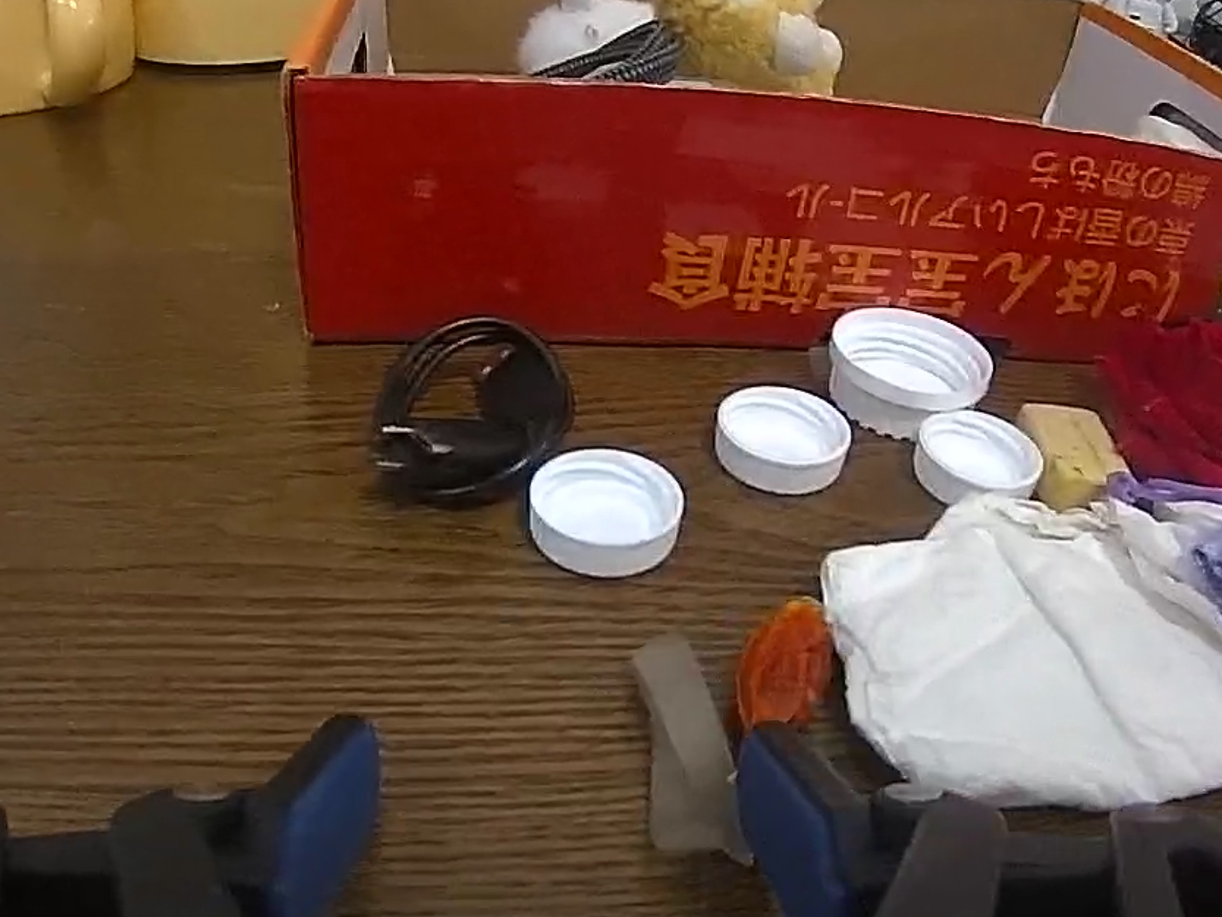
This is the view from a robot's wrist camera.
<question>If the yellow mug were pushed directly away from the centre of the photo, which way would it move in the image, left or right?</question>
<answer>left</answer>
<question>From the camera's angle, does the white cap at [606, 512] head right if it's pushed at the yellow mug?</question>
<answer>no</answer>
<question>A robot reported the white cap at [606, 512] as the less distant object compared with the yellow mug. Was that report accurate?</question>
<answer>yes</answer>
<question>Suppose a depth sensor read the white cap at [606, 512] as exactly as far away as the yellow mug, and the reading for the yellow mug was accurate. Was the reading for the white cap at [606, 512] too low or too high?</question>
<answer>too high</answer>
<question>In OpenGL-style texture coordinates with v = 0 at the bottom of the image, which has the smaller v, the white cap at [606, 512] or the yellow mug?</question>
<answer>the white cap</answer>
